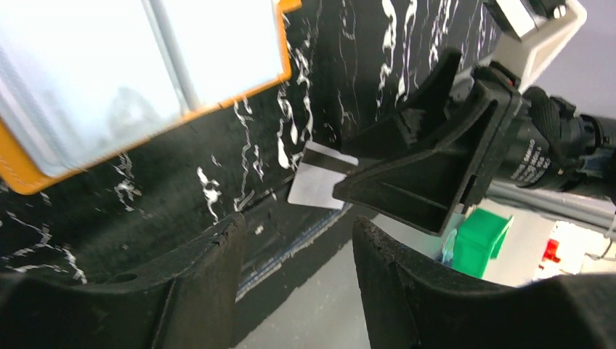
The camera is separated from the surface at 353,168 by 13in.
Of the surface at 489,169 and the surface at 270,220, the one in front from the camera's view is the surface at 489,169.
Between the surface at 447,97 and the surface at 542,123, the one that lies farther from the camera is the surface at 447,97.
